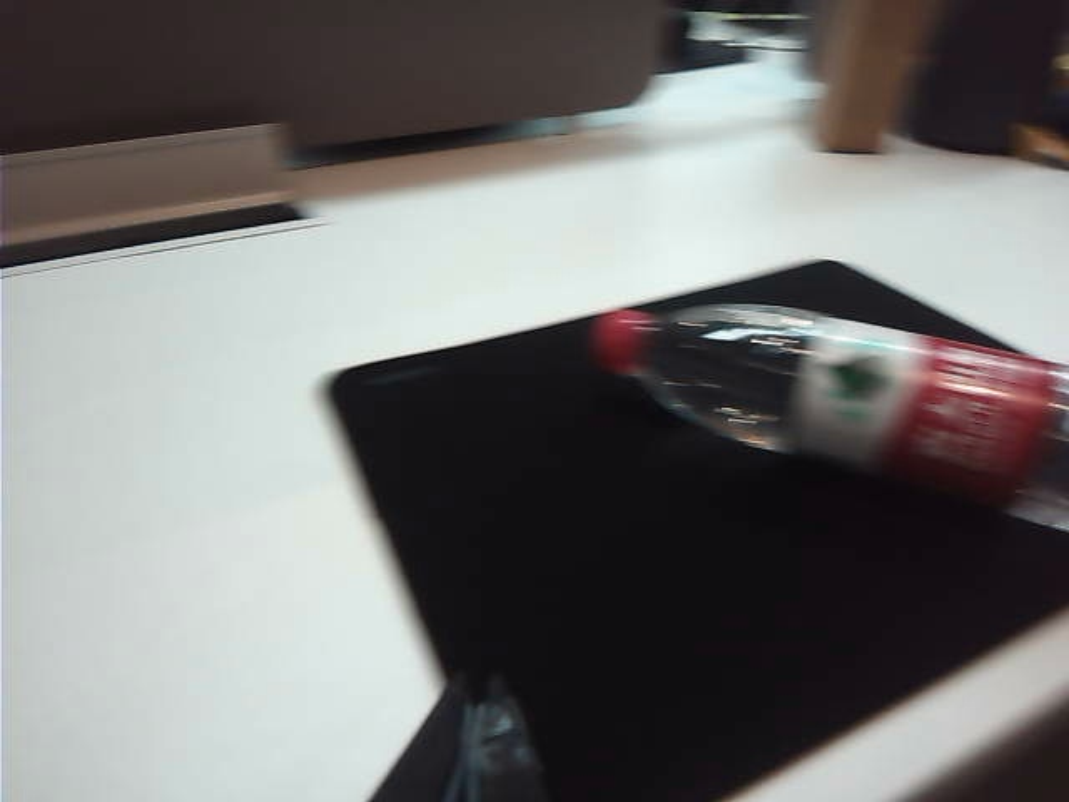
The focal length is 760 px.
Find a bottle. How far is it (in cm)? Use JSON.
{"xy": [962, 418], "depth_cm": 28.7}
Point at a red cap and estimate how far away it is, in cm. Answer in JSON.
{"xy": [618, 335], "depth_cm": 35.8}
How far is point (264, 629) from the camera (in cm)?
26.9
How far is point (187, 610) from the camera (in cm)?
27.6
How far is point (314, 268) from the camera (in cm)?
53.0
